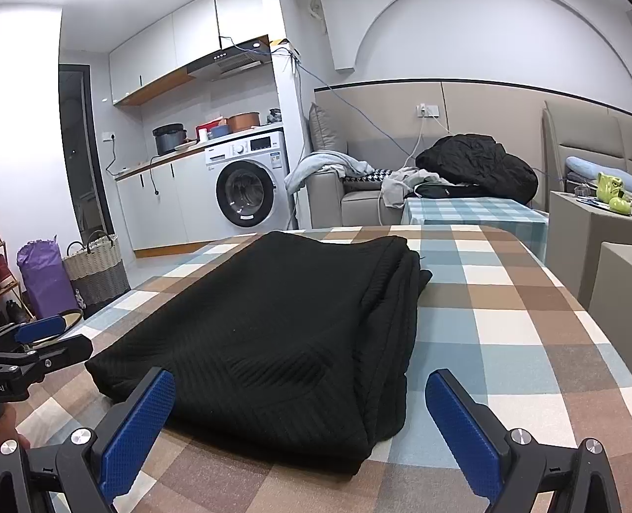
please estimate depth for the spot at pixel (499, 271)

0.37 metres.

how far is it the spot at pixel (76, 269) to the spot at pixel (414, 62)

2.95 metres.

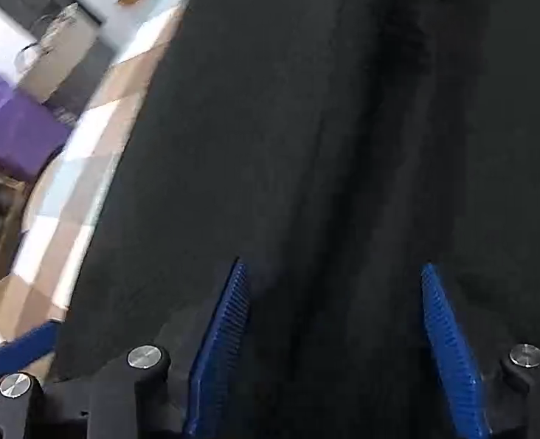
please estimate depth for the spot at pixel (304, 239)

0.13 metres.

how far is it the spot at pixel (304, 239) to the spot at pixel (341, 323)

0.03 metres.

